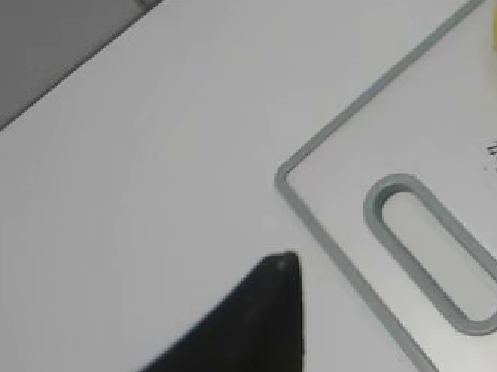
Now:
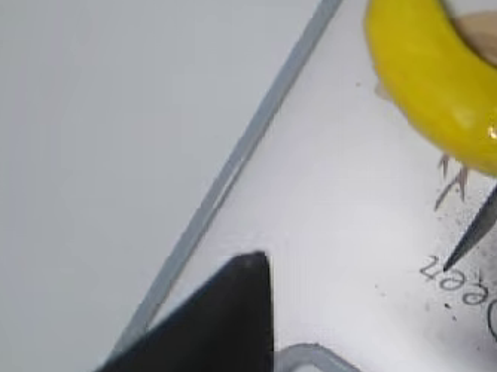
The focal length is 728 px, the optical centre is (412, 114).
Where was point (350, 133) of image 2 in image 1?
[471, 65]
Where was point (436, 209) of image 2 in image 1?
out of view
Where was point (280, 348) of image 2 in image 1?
[388, 174]
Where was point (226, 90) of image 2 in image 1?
[406, 31]
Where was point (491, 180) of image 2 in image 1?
out of view
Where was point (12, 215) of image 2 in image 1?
[262, 73]
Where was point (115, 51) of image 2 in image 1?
out of view
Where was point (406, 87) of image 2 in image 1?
out of view
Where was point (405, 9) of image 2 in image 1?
out of view
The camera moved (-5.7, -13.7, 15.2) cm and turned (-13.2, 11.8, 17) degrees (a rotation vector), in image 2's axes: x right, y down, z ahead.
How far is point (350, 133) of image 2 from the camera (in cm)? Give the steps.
Same point in image 1: (471, 65)
Lens distortion: small
Without the rotation = (471, 65) rotated by (13.2, -11.8, -17) degrees = (278, -102)
Disparity in y = -102 - 133 = -235 px
Pixels from centre = -102 - 114 = -216 px
Depth = (focal length × move down - pixels from centre × move ahead) / disparity = (728 × (-13.7) - (-216) × 15.2) / (-235) = (-9973.6 - (-3283.2)) / (-235) = -6690.4 / (-235) = 28.5 cm
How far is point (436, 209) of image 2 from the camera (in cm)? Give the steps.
Same point in image 1: out of view, so can't triangulate
Depth ≈ 27.5 cm
